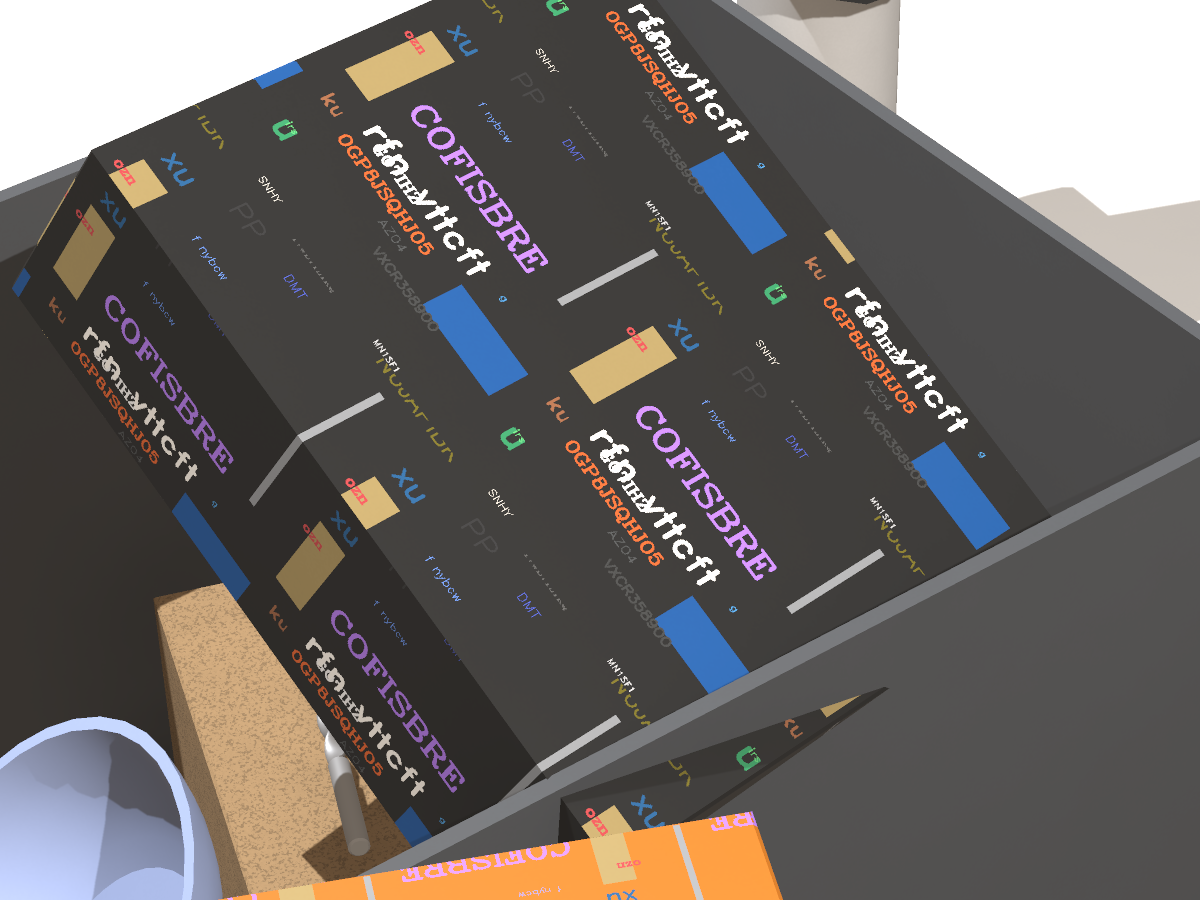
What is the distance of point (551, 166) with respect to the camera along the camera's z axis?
836mm

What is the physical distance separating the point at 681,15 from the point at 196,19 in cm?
43.2

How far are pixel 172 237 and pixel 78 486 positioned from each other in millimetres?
219

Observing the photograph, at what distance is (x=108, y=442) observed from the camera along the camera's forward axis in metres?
0.986

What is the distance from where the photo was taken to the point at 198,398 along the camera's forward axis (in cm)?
79.3

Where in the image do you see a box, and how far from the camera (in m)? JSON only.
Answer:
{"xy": [513, 398], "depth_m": 0.800}

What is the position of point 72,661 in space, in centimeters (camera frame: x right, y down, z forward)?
(-14.6, 5.9, 102.0)

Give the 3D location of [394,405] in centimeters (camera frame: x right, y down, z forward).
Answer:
(-4.4, -0.9, 78.6)

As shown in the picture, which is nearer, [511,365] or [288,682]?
[511,365]

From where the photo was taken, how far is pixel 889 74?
46.17 inches

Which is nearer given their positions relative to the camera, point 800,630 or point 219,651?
point 800,630

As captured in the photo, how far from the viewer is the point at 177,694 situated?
979 mm

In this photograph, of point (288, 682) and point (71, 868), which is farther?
point (288, 682)

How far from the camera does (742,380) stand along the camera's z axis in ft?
2.724

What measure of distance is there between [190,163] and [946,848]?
237 millimetres

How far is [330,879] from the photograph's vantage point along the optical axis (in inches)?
35.66

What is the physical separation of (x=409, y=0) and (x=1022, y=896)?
0.614m

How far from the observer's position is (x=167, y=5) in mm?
1406
